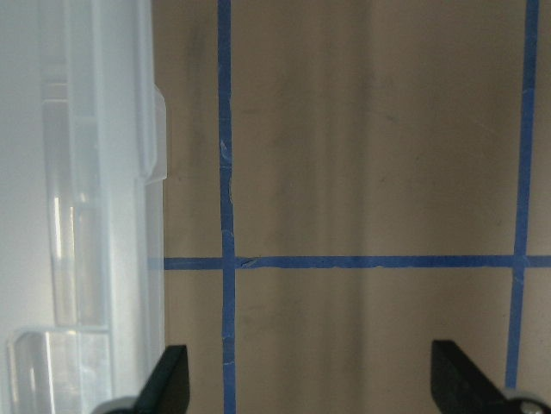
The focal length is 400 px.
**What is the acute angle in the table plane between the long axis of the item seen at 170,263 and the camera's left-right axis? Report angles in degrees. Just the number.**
0

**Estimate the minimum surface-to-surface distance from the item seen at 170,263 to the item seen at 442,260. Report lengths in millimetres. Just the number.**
12

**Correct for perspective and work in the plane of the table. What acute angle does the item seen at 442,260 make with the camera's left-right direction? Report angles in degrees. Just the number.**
0

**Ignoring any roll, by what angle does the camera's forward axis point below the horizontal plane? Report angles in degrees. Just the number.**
84

